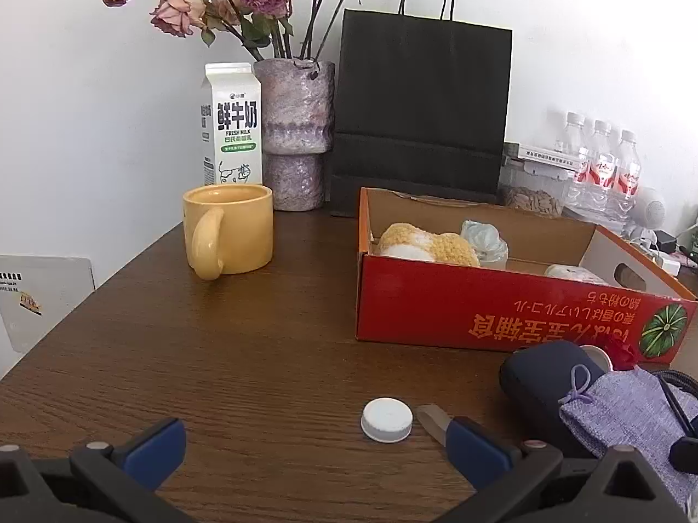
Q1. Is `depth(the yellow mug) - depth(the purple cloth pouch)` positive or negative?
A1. Positive.

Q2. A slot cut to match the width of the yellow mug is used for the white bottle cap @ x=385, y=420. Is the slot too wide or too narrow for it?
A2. Too wide.

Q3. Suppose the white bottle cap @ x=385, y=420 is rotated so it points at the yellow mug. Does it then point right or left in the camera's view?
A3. Left.

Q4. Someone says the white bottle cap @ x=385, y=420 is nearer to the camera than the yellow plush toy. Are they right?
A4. Yes.

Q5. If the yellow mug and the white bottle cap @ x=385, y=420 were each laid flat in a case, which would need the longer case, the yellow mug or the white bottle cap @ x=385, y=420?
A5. The yellow mug.

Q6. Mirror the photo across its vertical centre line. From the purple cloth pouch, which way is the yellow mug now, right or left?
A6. Right.

